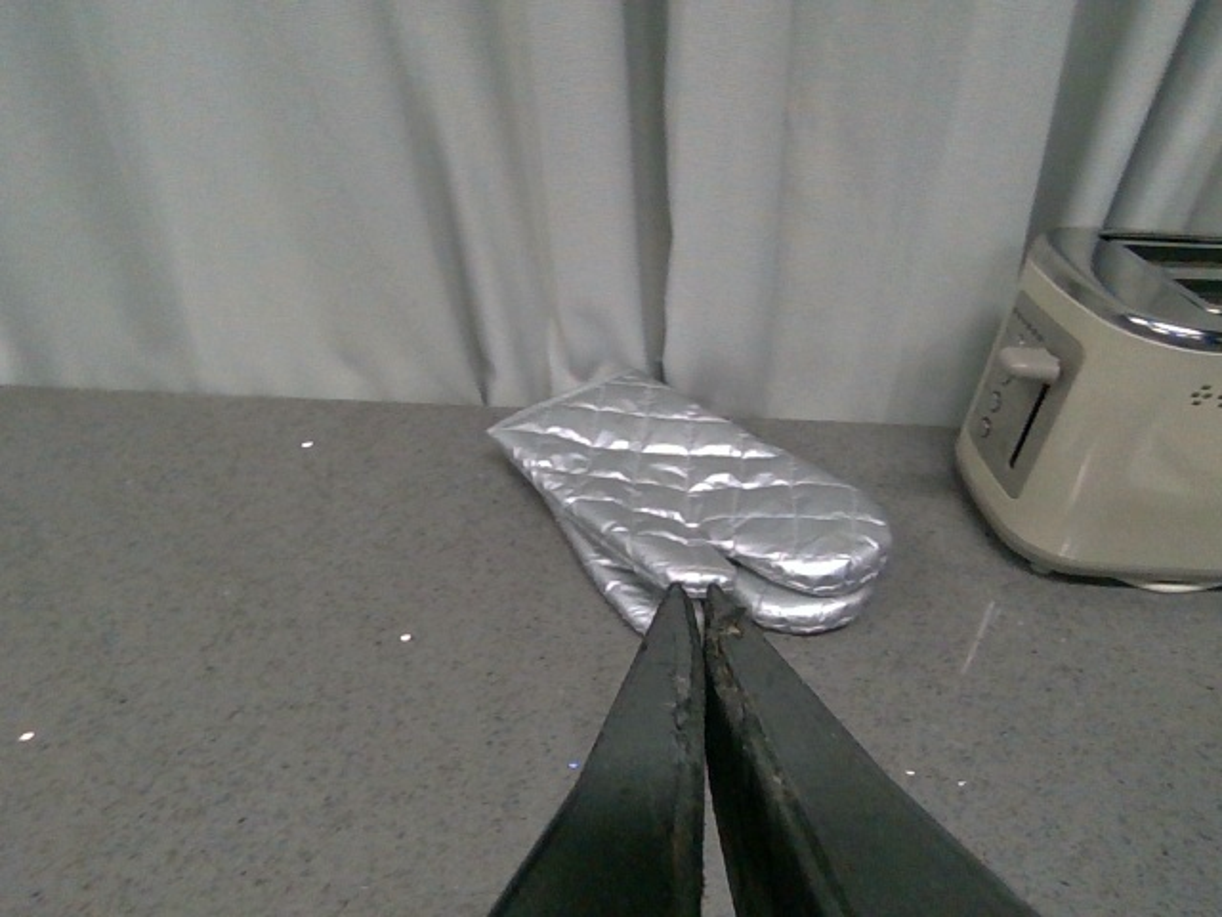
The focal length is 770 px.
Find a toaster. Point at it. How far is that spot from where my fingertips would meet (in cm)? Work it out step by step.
Where the fingertips would meet: pixel (687, 608), depth ≈ 10.2 cm
Toaster: pixel (1089, 447), depth ≈ 43.4 cm
Forward = object depth - fingertip depth = 43.4 - 10.2 = 33.2 cm
Right of the fingertips ≈ 26.5 cm
Down from the fingertips ≈ -3.1 cm
Total distance = sqrt(forward^2 + right^2 + down^2) = sqrt(33.2^2 + 26.5^2 + (-3.1)^2) = 42.6 cm
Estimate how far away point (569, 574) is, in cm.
48.9
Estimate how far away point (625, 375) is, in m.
0.624
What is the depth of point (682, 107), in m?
0.495
